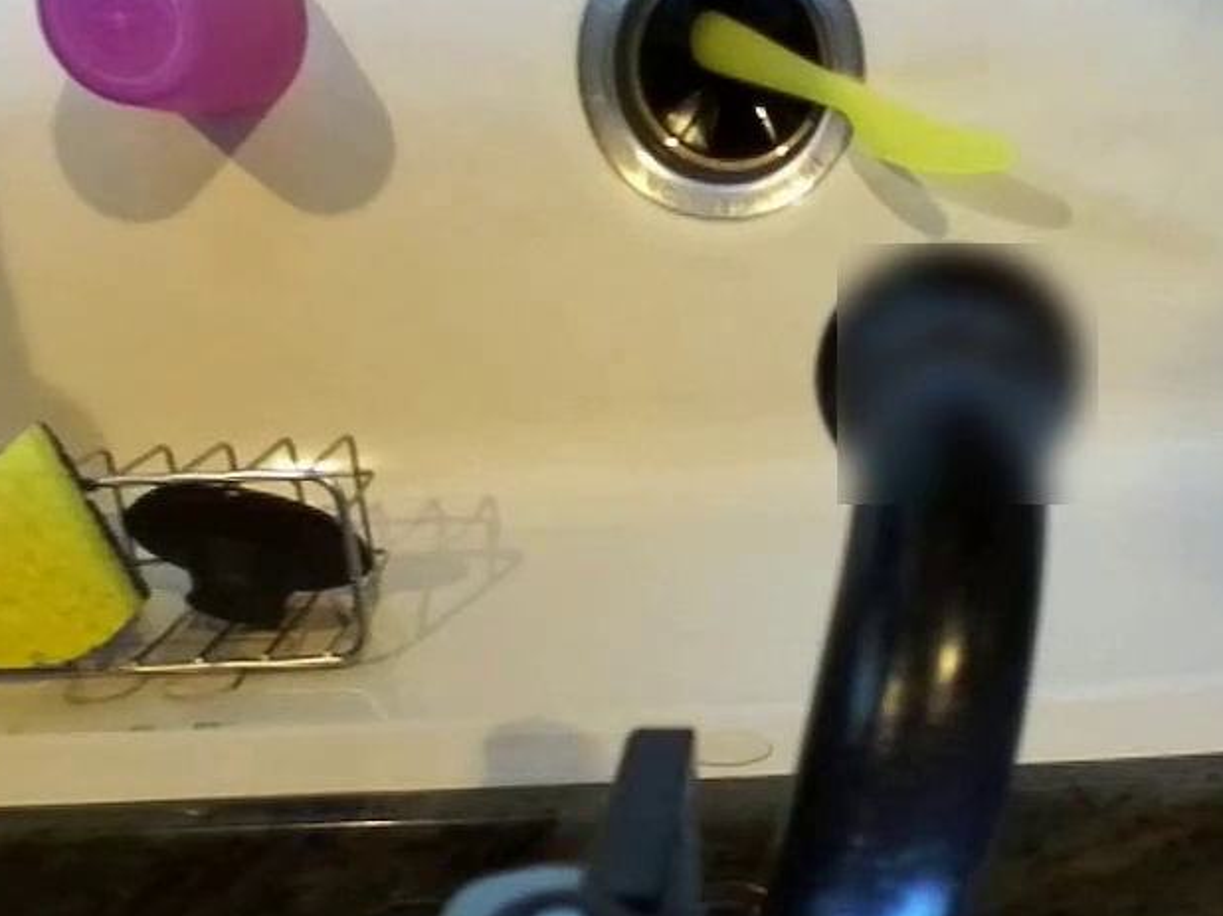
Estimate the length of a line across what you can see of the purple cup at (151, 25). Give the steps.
True span ≈ 10.1 cm
Opposite edges: (40, 25), (307, 25)
Span in the image = 307 − 40 = 267 px
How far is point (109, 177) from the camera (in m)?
0.59
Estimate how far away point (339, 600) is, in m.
0.54
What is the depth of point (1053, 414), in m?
0.17
